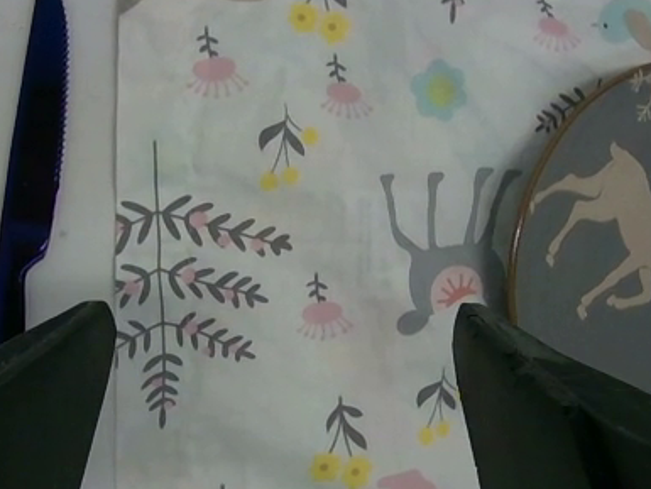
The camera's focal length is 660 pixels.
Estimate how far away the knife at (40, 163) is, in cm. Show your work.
Real size ≈ 2.0 cm
Opposite edges: (8, 159), (60, 166)
Size in the image = √((60 − 8)² + (166 − 159)²) = 52 px
Distance = focal length × real size / size in the image = 660 × 2.0 / 52 = 25.4 cm
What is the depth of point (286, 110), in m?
0.285
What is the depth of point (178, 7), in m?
0.275
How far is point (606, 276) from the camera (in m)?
0.317
